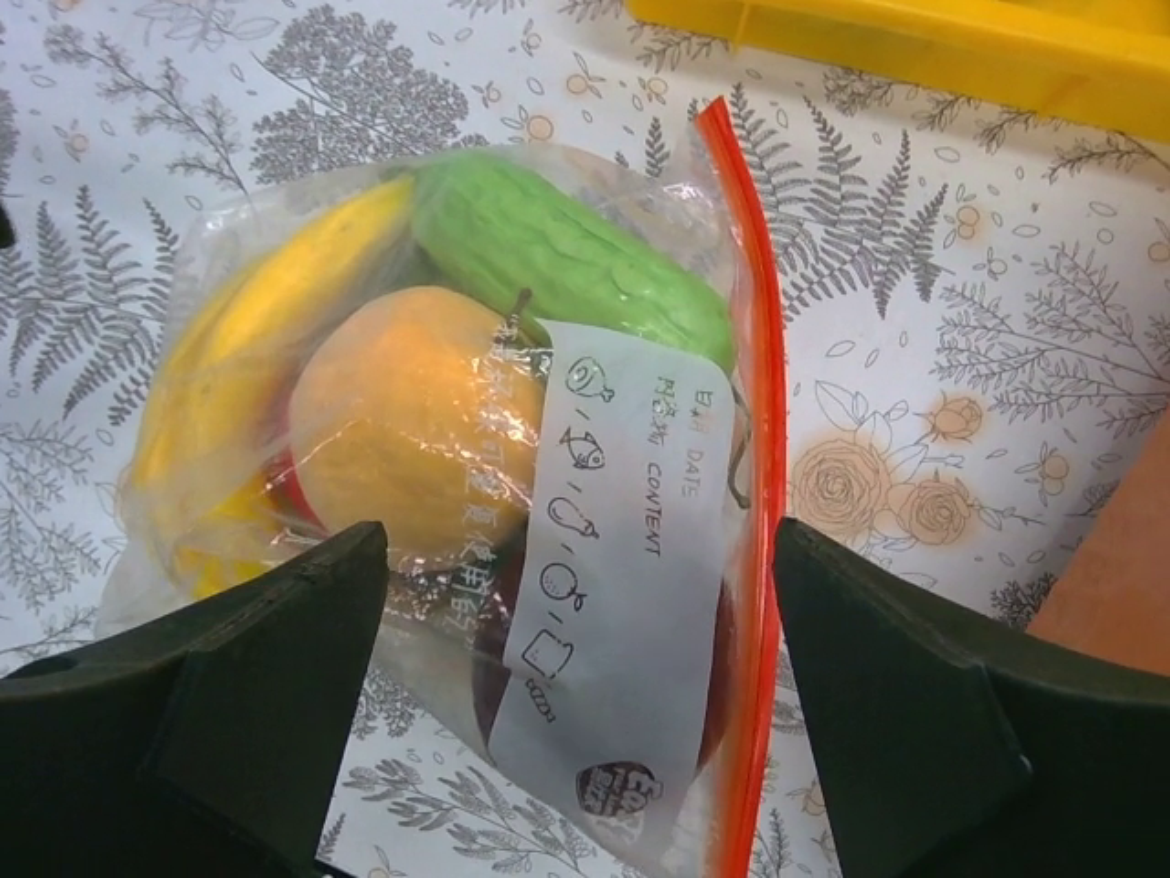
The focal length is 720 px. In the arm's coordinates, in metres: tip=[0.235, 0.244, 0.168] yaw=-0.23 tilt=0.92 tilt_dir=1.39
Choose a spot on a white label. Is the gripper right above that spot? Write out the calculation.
White label: at (607, 653)
Where the gripper would land: (585, 532)
Offset right in the picture ≈ 0.005 m
Offset up in the picture ≈ -0.027 m
Picture right, in the arm's axes = (cos(yaw), sin(yaw)) = (cos(-0.23), sin(-0.23)) = (0.974, -0.228)
Picture up, in the arm's axes = (-sin(yaw), cos(yaw)) = (0.228, 0.974)
Move = offset right × picture right + offset up × picture up = 0.005 × (0.974, -0.228) + (-0.027) × (0.228, 0.974) = (-0.001, -0.027) m
Target = tip + move = (0.235, 0.244) + (-0.001, -0.027) = (0.234, 0.217) m
Distance to move = √((-0.001)² + (-0.027)²) = 0.027 m
Lined up (within 0.02 m)? 0.027 ≥ 0.02, so no
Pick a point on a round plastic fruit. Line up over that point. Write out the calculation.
Round plastic fruit: at (412, 416)
Where the gripper would land: (585, 532)
Offset right in the picture ≈ -0.043 m
Offset up in the picture ≈ 0.028 m
Picture right, in the arm's axes = (cos(yaw), sin(yaw)) = (cos(-0.23), sin(-0.23)) = (0.974, -0.228)
Picture up, in the arm's axes = (-sin(yaw), cos(yaw)) = (0.228, 0.974)
Move = offset right × picture right + offset up × picture up = -0.043 × (0.974, -0.228) + 0.028 × (0.228, 0.974) = (-0.035, 0.037) m
Target = tip + move = (0.235, 0.244) + (-0.035, 0.037) = (0.200, 0.281) m
Distance to move = √((-0.035)² + 0.037²) = 0.051 m
Lined up to begin with (within 0.02 m)? 0.051 ≥ 0.02, so no
